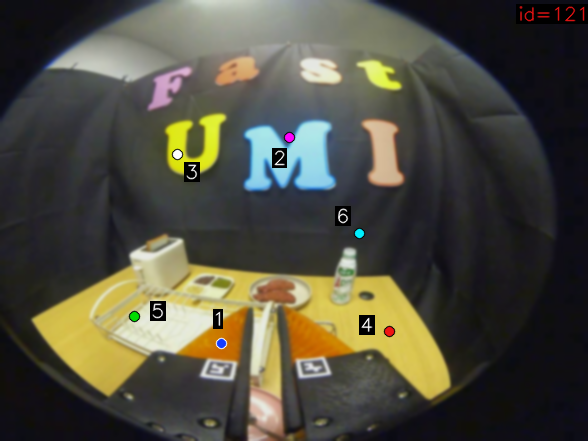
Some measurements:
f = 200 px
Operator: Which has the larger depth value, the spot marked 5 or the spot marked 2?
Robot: The spot marked 2.
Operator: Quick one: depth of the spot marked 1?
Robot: 8.1 centimeters.
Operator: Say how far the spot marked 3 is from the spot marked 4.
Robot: 104.9 centimeters.
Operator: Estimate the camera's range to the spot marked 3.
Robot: 72.2 centimeters.
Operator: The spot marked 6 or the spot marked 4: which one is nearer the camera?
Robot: The spot marked 4.
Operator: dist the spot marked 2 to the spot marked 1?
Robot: 74.2 centimeters.
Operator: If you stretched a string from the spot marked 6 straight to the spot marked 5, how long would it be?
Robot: 81.3 centimeters.
